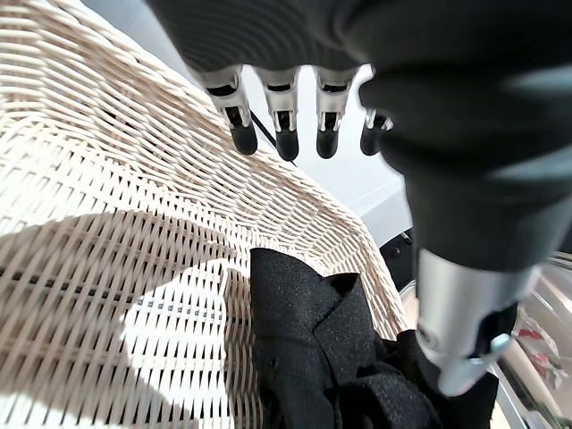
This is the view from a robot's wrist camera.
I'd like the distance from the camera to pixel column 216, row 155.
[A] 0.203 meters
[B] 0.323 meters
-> A
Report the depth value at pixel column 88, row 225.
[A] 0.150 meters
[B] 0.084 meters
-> A
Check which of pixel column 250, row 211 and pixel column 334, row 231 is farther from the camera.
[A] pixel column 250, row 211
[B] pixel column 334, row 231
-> B
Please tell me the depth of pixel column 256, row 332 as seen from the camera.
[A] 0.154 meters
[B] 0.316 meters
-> A
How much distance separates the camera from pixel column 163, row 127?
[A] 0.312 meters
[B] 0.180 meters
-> B
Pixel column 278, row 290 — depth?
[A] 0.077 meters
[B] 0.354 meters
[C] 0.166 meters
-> C
